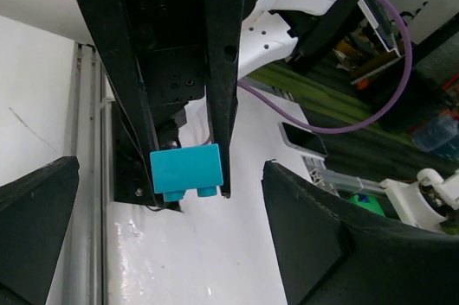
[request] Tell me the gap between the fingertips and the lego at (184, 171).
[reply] Roughly 10 millimetres.
